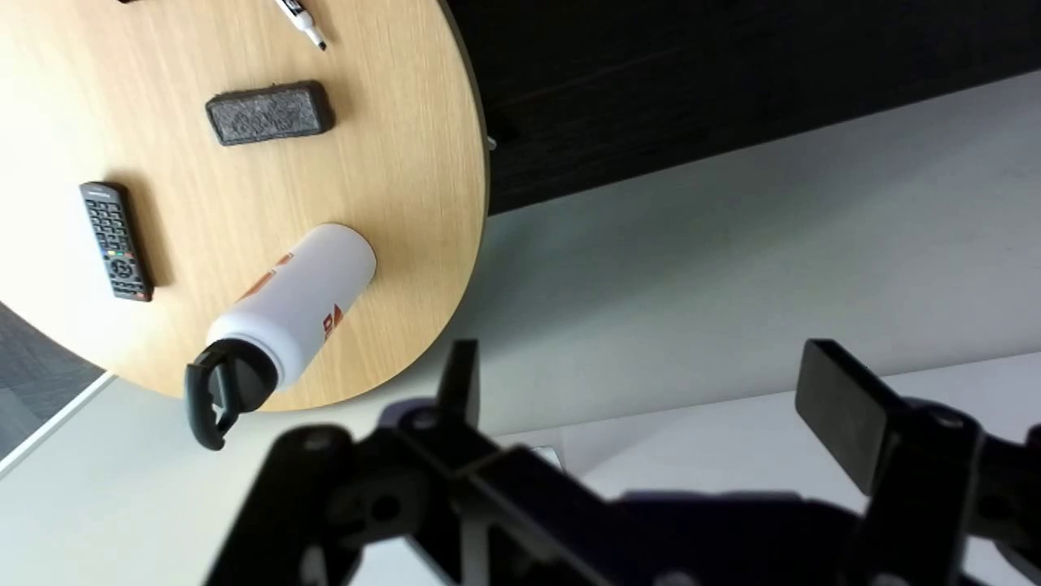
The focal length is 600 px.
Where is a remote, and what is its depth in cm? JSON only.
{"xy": [118, 239], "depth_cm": 73.6}
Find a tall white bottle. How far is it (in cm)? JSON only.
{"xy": [305, 294], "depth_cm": 60.6}
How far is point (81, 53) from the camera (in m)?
0.628
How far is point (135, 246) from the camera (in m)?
0.746
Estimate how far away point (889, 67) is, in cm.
116.4
